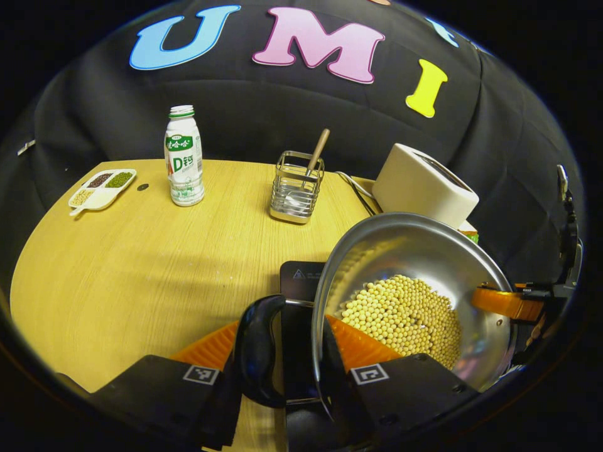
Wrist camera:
Out of the spot at (x=394, y=157) and the spot at (x=190, y=342), closest to the camera is the spot at (x=190, y=342).
Measured from the camera, the spot at (x=323, y=339) is 98 mm away.
The actual distance between the spot at (x=242, y=250) and the spot at (x=190, y=342) is close to 165 mm.
